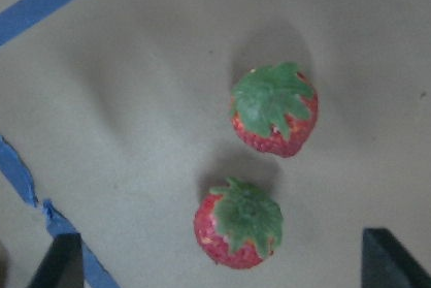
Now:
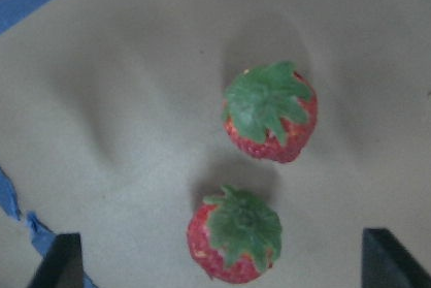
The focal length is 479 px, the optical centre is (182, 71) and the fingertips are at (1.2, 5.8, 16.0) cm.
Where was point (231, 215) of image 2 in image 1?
[236, 205]
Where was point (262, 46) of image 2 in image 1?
[268, 48]
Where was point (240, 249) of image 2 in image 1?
[244, 236]
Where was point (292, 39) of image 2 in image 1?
[296, 41]
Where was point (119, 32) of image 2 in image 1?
[134, 32]
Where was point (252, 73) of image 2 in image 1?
[258, 72]
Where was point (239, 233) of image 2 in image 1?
[243, 222]
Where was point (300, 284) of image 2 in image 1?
[299, 272]
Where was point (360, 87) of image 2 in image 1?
[358, 87]
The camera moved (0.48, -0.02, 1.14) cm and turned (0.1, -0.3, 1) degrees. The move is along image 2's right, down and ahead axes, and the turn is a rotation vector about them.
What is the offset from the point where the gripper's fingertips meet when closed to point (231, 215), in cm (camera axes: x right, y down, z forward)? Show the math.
In image 1: (236, 205)
Lens distortion: small
Corrected for the turn = (236, 205) rotated by (-0.1, 0.3, -1) degrees = (241, 205)
Shift in x = 241 - 231 = 10 px
Pixels from centre = 241 - 182 = 59 px
Depth = (focal length * move right - pixels from centre * move ahead) / shift = (479 * 0.48 - 59 * 1.14) / 10 = (229.92 - 67.26) / 10 = 162.66 / 10 = 16.3 cm
Right of the camera = (x - centre x) * depth / focal length = (231 - 182) * 16.3 / 479 = 1.7 cm
Down from the camera = (y - centre y) * depth / focal length = (215 - 71) * 16.3 / 479 = 4.9 cm
Offset = (right, down, depth) - fingertips = (1.7, 4.9, 16.3) - (1.2, 5.8, 16.0) = (0.5, -0.9, 0.3) cm
Between the fingers? yes
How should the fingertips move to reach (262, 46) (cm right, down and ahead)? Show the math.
In image 1: (268, 48)
Lens distortion: small
Corrected for the turn = (268, 48) rotated by (-0.1, 0.3, -1) degrees = (270, 47)
Shift in x = 270 - 262 = 8 px, too small to triangulate
Estimated depth ≈ 17.0 cm
Right of the camera = (x - centre x) * depth / focal length = (262 - 182) * 17.0 / 479 = 2.8 cm
Down from the camera = (y - centre y) * depth / focal length = (46 - 71) * 17.0 / 479 = -0.9 cm
Offset = (right, down, depth) - fingertips = (2.8, -0.9, 17.0) - (1.2, 5.8, 16.0) = (1.6, -6.7, 1.0) cm
Between the fingers? no
